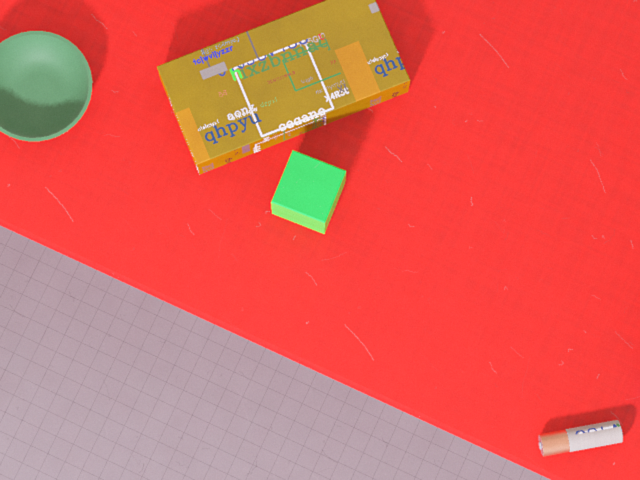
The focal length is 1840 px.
viewer distance to the battery at (580, 438): 1.46 m.
camera-to-block at (308, 191) distance: 1.47 m.
the box at (283, 80) range from camera: 1.50 m.
the bowl at (41, 85) depth (from camera): 1.53 m.
sensor-to-point at (133, 69) distance: 1.54 m.
larger camera distance the point at (148, 261) or the point at (529, 475): The point at (529, 475).
camera range to the point at (244, 138): 1.49 m.
